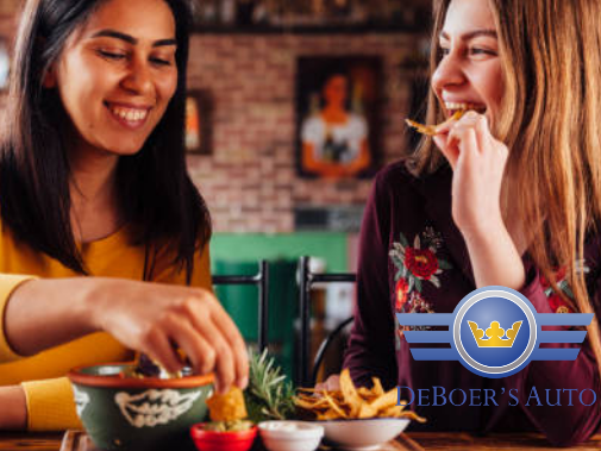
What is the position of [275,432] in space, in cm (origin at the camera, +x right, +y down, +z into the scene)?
(-2, 20, 80)

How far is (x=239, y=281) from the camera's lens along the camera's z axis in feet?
5.29

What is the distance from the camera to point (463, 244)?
1278mm

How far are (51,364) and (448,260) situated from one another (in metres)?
0.62

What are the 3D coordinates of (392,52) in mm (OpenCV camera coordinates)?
(573, -1080, 5135)

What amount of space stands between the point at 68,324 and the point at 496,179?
526 millimetres

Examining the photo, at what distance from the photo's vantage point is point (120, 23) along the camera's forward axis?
1207 millimetres

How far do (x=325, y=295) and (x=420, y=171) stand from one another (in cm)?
252

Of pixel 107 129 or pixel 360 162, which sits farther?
pixel 360 162

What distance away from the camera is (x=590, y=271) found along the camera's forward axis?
119cm

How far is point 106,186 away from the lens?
1394 mm

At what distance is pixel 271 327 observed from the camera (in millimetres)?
3564

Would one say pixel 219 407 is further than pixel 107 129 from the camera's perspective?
No

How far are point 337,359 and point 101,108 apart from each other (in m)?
2.52

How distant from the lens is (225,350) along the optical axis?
2.35 ft

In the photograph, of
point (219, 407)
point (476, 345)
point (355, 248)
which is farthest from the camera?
point (355, 248)

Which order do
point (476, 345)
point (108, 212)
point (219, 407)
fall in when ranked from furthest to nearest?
point (108, 212), point (476, 345), point (219, 407)

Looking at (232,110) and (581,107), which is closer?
(581,107)

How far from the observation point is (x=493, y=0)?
3.83 ft

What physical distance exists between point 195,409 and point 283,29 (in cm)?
454

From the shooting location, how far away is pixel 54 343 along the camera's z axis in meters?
0.77

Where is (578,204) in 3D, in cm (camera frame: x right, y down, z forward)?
(39, -3, 117)

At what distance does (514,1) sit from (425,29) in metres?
4.05
